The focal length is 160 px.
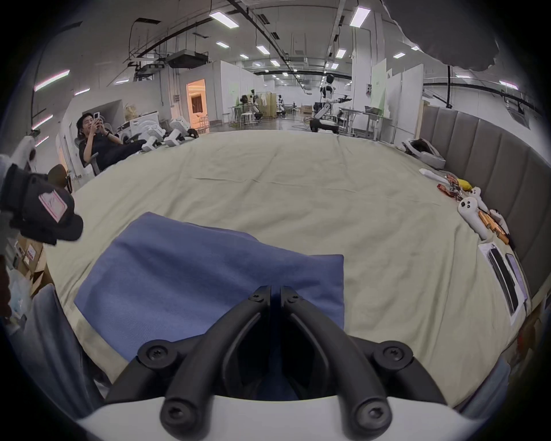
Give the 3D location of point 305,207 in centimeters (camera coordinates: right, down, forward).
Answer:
(4.6, -2.1, 24.4)

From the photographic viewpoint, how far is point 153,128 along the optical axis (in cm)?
75.7

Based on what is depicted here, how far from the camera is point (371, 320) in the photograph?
11.2 centimetres

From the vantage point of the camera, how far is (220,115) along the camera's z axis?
5660 mm

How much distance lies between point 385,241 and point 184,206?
1.010ft

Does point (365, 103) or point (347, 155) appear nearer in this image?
point (347, 155)

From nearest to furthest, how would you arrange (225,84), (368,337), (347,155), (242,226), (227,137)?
(368,337)
(242,226)
(347,155)
(227,137)
(225,84)

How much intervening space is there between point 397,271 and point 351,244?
0.217 ft

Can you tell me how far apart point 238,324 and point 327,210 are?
0.207 m

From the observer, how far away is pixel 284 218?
0.221 m

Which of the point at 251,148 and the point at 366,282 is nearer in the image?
the point at 366,282

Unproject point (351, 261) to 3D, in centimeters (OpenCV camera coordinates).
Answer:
(8.3, 4.5, 16.4)

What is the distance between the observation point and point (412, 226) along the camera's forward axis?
0.682 feet

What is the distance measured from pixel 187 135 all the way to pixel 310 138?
75.4 cm

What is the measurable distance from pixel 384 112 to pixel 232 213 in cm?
400.9

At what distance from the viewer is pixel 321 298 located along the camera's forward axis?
113 millimetres

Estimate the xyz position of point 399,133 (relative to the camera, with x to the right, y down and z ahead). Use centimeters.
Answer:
(237.3, -166.7, 224.6)

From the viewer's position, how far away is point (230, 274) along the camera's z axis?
5.13 inches

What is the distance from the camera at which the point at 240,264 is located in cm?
13.2

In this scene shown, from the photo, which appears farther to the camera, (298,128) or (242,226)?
(298,128)

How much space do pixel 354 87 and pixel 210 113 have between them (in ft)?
18.799

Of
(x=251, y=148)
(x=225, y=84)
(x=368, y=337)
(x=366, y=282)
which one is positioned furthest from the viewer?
(x=225, y=84)

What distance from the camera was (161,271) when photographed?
0.411 feet
